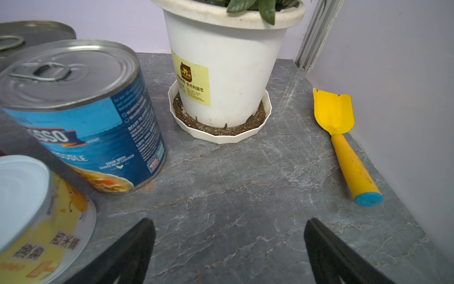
- In the wrist view, how should the gripper be shifted to sit in line with the potted plant (meters)?
- 0.008 meters left, 0.070 meters up.
- Determine the displacement, expressed in the gripper frame, that brings the fingertips to the blue can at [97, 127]. Report lengths in meters.
- 0.090 meters left, 0.045 meters up, 0.037 meters forward.
- How much distance separates the camera from the yellow shovel (meters)?
- 0.218 meters.
- Is it a move to the right to line the TCP up with the yellow shovel?
- Yes.
- how far till the fingertips are even with the potted plant
Report lengths in meters.
- 0.117 meters.
